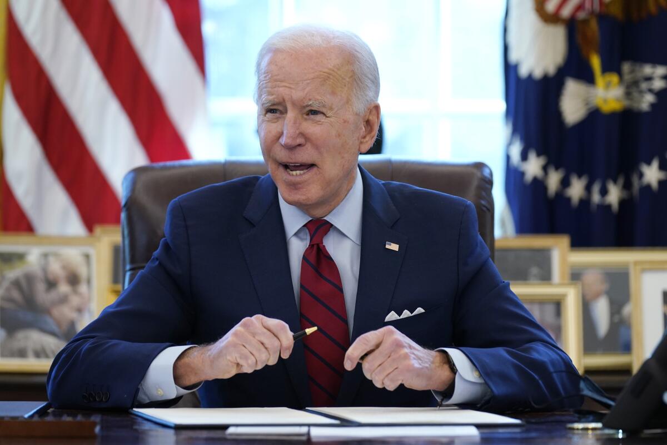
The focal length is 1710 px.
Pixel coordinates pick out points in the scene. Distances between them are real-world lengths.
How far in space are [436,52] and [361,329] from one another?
3.79m

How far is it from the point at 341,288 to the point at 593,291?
3.02 meters

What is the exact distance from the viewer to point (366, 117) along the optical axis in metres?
4.14

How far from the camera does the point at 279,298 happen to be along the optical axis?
380cm

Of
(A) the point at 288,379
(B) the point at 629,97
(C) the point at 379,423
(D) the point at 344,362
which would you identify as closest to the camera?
(C) the point at 379,423

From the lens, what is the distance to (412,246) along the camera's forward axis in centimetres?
405

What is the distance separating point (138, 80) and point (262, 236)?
3.36m

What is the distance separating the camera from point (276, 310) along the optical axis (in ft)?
12.4

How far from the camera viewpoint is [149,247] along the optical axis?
4.41 metres

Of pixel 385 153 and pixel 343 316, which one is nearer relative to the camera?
pixel 343 316

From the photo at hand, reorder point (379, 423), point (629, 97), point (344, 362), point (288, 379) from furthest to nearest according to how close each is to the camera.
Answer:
point (629, 97), point (288, 379), point (344, 362), point (379, 423)

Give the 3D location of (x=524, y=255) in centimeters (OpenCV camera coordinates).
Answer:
(74, 13, 662)

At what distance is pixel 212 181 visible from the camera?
15.0 feet

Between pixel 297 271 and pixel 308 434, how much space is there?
148 cm

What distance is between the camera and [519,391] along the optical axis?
3.25 metres

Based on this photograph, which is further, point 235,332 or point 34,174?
point 34,174

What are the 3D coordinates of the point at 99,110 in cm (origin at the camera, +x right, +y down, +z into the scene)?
(-98, -47, 714)

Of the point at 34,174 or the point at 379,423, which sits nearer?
the point at 379,423

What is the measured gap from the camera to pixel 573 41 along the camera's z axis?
23.0 ft

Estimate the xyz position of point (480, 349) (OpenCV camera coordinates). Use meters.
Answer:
(0.30, 0.26, 3.51)

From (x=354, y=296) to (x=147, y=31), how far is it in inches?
139

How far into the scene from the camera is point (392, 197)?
430cm

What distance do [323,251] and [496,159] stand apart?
142 inches
